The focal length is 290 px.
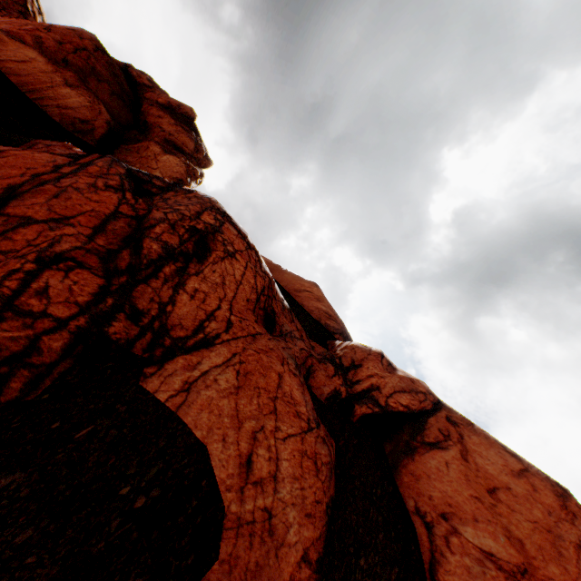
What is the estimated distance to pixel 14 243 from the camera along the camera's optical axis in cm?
347

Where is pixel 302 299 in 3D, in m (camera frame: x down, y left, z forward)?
(0.28, -0.40, 9.51)

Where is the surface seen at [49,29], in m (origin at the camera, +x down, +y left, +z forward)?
(-13.39, 12.36, 14.90)

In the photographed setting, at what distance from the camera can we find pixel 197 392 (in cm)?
386

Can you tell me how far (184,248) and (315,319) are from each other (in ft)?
17.7

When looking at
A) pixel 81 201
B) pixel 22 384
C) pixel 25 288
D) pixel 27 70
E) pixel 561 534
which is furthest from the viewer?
pixel 27 70

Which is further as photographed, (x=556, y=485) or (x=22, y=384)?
(x=556, y=485)

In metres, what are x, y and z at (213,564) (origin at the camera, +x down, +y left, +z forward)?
(2.57, 0.72, 2.73)

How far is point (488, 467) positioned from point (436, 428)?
98cm

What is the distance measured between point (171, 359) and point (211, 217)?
2.75m

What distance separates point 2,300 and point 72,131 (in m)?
16.0

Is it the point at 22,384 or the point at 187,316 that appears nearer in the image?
the point at 22,384

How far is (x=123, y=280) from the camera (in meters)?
3.97

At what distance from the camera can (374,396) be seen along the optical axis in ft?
18.9

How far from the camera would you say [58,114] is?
14.0 m

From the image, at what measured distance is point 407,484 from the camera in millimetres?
4914

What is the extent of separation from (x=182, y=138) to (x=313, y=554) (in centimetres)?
2030

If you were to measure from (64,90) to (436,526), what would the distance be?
20931 millimetres

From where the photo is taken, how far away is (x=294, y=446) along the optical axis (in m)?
3.90

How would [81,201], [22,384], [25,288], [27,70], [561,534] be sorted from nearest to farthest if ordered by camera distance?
[22,384]
[25,288]
[81,201]
[561,534]
[27,70]

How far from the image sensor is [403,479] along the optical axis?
4973mm

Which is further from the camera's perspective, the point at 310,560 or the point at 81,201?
the point at 81,201

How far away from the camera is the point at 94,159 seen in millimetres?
5184
